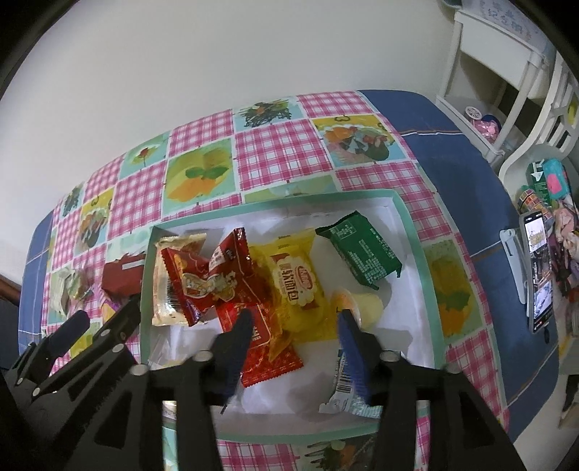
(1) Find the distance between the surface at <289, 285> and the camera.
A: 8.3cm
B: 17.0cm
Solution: B
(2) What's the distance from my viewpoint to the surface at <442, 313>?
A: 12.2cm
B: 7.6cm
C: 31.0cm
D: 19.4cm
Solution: D
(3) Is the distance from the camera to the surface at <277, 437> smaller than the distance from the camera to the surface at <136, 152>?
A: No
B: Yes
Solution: B
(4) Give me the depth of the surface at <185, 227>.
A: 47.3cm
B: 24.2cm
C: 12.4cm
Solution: B
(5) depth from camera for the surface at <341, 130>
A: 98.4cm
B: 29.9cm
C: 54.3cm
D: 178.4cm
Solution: B
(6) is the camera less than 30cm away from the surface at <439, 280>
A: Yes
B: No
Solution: A
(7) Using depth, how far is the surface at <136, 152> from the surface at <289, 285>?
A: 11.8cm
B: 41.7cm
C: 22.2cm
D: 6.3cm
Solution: B
